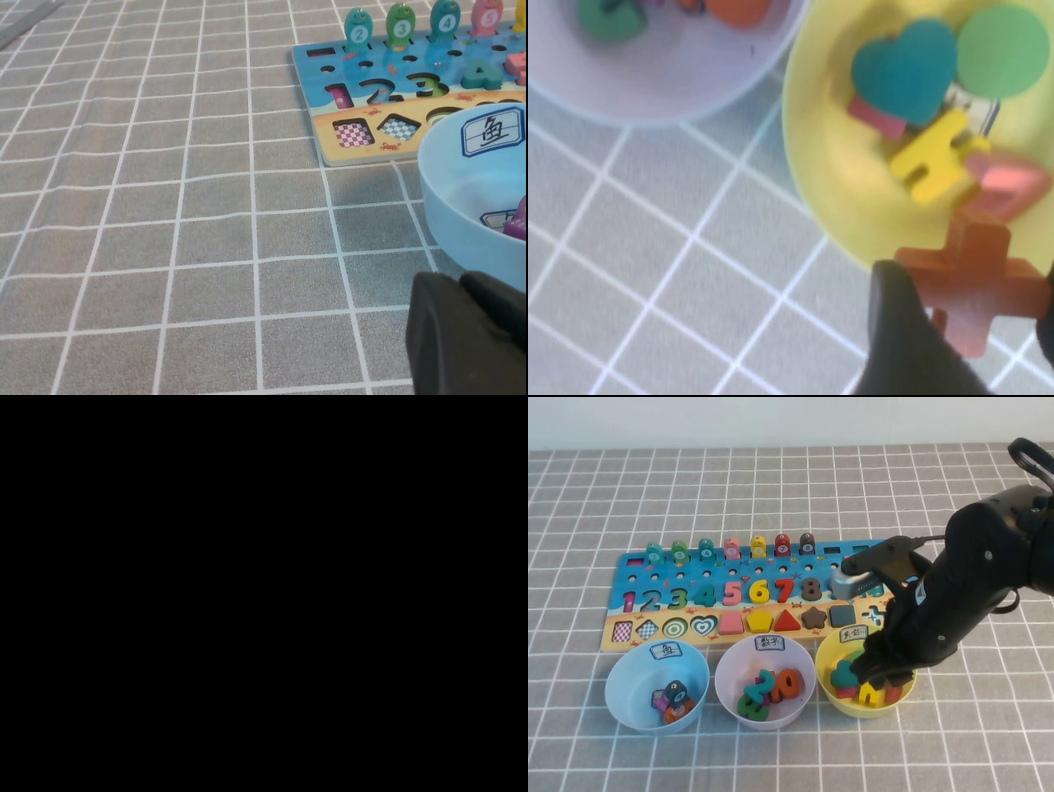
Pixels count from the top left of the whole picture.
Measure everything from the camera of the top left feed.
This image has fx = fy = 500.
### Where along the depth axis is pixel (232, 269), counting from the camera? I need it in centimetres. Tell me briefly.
Pixel (232, 269) is at a depth of 30.5 centimetres.

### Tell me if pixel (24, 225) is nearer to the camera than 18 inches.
Yes.

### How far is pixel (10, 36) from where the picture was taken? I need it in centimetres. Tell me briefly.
The range from the camera to pixel (10, 36) is 62.7 centimetres.

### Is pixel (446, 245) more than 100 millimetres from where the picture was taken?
Yes.

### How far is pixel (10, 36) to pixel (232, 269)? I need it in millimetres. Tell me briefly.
The 3D distance between pixel (10, 36) and pixel (232, 269) comes to 503 millimetres.

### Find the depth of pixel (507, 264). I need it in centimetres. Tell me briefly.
Pixel (507, 264) has a depth from the camera of 24.3 centimetres.

